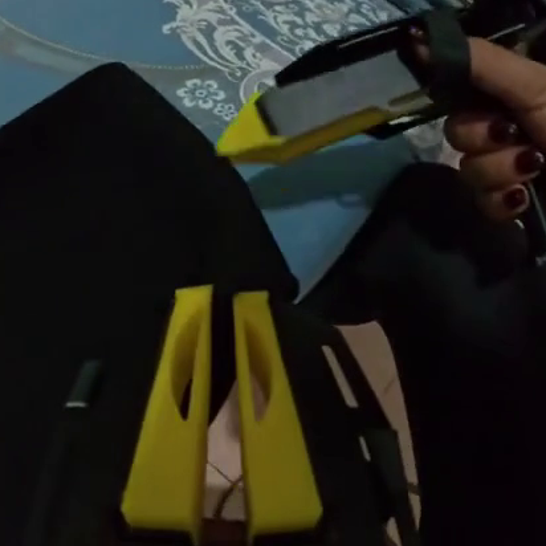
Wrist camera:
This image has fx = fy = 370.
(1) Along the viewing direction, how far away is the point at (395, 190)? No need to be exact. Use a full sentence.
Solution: The range from the camera to the point at (395, 190) is 40 cm.
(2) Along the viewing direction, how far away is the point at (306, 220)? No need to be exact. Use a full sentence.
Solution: The range from the camera to the point at (306, 220) is 37 cm.
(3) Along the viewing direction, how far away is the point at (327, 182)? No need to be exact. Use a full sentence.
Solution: The range from the camera to the point at (327, 182) is 39 cm.
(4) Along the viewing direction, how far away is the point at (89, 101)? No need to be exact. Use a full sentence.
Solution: The range from the camera to the point at (89, 101) is 30 cm.
